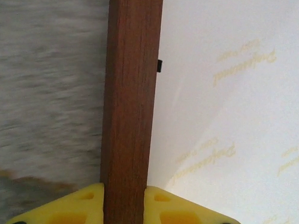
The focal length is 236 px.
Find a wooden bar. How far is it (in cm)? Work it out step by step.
Location: (129, 117)
Edges: (103, 109), (152, 111)
Size in pixels = √((152 - 103)² + (111 - 109)²) = 49 px
True size ≈ 1.8 cm
Depth = focal length · true size / size in pixels = 236 · 1.8 / 49 = 8.7 cm
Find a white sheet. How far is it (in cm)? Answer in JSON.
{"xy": [224, 117], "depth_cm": 10.6}
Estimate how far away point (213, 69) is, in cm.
10.0
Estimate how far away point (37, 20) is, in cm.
8.2
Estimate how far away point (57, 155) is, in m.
0.09
